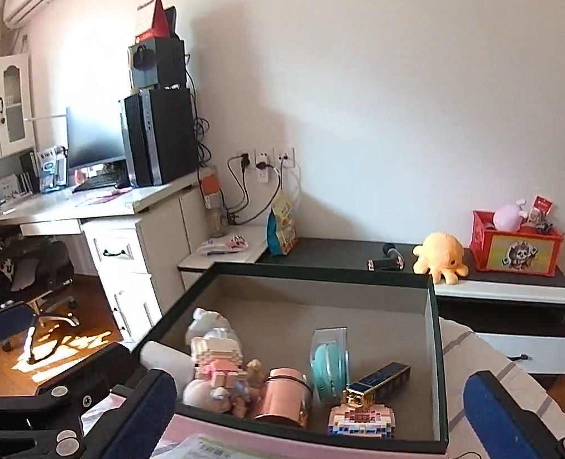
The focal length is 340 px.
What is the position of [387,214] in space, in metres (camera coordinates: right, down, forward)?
(0.419, -0.065, 1.338)

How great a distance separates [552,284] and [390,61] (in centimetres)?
100.6

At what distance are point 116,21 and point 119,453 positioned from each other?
1.990 meters

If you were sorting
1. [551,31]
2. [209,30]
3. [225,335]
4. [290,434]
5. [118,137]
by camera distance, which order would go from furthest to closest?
[118,137] > [209,30] > [551,31] > [225,335] > [290,434]

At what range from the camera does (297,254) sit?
1322mm

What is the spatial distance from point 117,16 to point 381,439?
6.624ft

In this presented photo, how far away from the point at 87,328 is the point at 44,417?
6.340 ft

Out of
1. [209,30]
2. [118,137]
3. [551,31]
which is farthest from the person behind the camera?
[118,137]

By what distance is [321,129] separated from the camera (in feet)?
4.321

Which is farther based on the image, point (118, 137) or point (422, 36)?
point (118, 137)

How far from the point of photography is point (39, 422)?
0.262 ft

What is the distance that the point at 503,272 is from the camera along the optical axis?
1040 mm

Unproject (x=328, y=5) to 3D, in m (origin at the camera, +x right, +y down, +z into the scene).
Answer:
(0.152, -0.891, 1.138)

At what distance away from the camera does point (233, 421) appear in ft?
0.703

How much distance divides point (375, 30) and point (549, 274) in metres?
1.117

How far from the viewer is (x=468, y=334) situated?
1.108 ft

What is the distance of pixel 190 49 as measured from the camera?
1366mm

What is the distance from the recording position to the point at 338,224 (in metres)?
1.423

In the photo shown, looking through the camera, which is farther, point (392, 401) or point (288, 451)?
point (392, 401)

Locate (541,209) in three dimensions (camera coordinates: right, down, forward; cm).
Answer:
(99.9, -11.4, 106.9)

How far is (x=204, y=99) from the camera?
56.11 inches

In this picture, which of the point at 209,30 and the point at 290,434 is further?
the point at 209,30

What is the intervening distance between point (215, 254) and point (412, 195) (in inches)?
31.32
